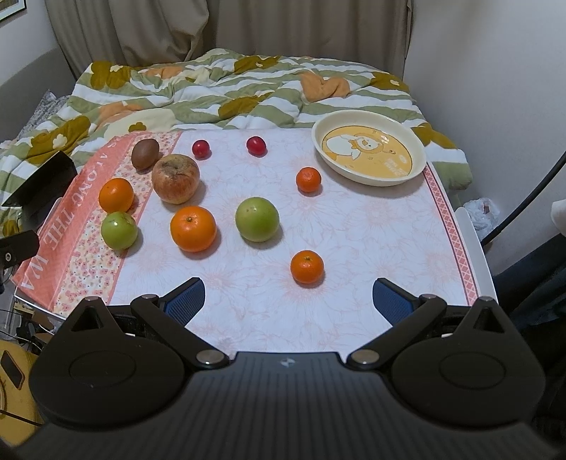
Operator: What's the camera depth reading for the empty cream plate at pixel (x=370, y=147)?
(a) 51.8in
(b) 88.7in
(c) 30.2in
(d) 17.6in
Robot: d
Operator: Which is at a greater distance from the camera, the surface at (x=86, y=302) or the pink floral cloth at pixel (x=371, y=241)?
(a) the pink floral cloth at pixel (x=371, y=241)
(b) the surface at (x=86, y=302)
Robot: a
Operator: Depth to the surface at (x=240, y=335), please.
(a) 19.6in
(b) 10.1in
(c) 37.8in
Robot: b
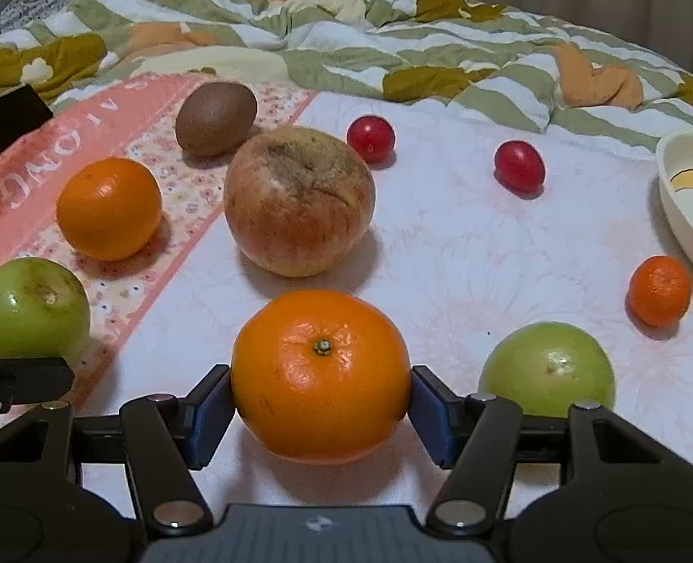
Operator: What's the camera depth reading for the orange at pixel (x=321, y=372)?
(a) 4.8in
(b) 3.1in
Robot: a
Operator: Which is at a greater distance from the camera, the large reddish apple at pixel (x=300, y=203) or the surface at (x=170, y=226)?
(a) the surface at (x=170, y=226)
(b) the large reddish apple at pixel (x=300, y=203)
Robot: a
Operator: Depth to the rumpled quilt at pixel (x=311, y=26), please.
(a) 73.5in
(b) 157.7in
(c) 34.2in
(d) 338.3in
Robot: c
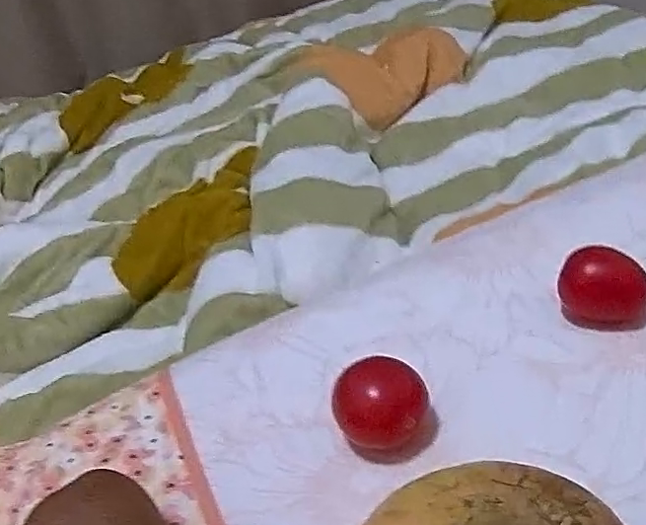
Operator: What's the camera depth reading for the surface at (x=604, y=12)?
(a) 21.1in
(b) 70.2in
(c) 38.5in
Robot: c
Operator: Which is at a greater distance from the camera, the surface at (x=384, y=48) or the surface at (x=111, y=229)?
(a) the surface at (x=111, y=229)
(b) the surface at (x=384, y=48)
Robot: b
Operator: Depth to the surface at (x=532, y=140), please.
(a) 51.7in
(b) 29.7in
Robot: b
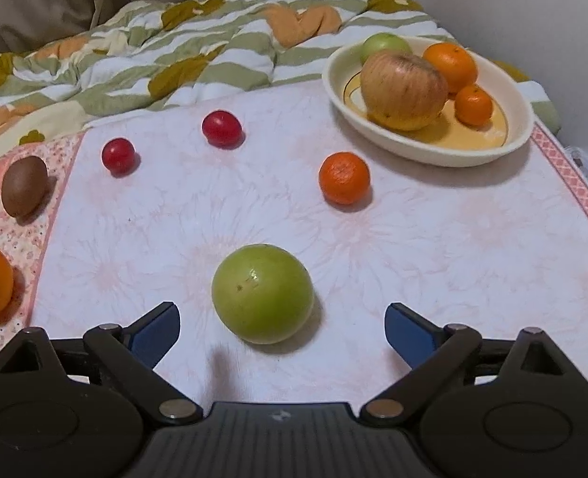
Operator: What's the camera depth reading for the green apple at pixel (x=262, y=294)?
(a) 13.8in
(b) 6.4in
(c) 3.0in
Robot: b
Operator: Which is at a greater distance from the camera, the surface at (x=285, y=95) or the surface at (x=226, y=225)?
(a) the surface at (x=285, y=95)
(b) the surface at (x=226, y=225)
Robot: a
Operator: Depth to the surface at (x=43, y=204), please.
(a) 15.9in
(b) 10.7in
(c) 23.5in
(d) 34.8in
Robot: b
